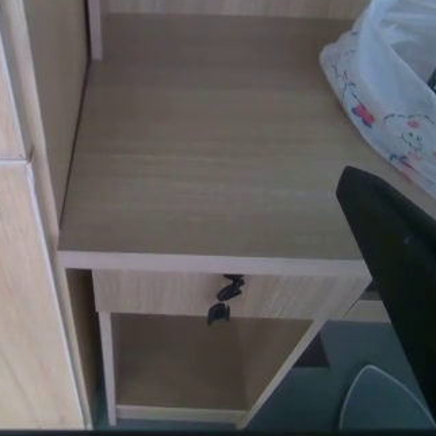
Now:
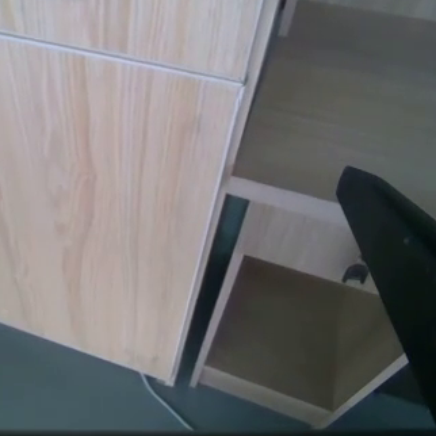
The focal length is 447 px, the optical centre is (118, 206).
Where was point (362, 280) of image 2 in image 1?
[228, 316]
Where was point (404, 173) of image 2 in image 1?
[239, 198]
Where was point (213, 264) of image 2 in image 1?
[86, 319]
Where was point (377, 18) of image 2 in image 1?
[189, 21]
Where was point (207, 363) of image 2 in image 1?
[118, 403]
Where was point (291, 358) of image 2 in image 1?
[199, 369]
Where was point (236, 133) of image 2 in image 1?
[46, 206]
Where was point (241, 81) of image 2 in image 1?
[24, 158]
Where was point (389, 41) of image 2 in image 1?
[204, 45]
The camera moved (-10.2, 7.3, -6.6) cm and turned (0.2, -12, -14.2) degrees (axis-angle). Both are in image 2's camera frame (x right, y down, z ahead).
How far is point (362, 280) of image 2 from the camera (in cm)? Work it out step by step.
Same point in image 1: (228, 316)
Lens distortion: small
Without the rotation = (228, 316) rotated by (-0.2, 12, 14.2) degrees = (299, 363)
Shift in y = 363 − 280 = 83 px
Pixels from centre = 363 − 206 = 157 px
Depth = (focal length × move down − pixels from centre × move ahead) ÷ shift = (447 × 7.3 − 157 × (-6.6)) ÷ 83 = (3263.1 − (-1036.2)) ÷ 83 = 4299.3 ÷ 83 = 51.8 cm
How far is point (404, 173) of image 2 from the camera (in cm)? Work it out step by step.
Same point in image 1: (239, 198)
Lens distortion: small
Without the rotation = (239, 198) rotated by (-0.2, 12, 14.2) degrees = (344, 244)
Shift in y = 244 − 173 = 71 px
Pixels from centre = 244 − 206 = 38 px
Depth = (focal length × move down − pixels from centre × move ahead) ÷ shift = (447 × 7.3 − 38 × (-6.6)) ÷ 71 = (3263.1 − (-250.8)) ÷ 71 = 3513.9 ÷ 71 = 49.5 cm
